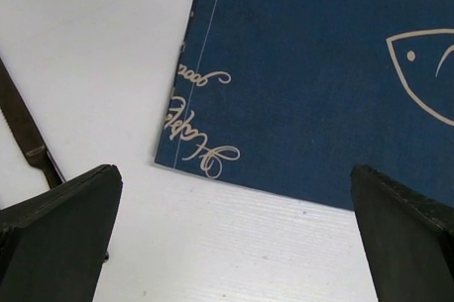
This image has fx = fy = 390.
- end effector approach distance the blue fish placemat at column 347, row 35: 24.1 centimetres
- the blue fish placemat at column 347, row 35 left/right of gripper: Right
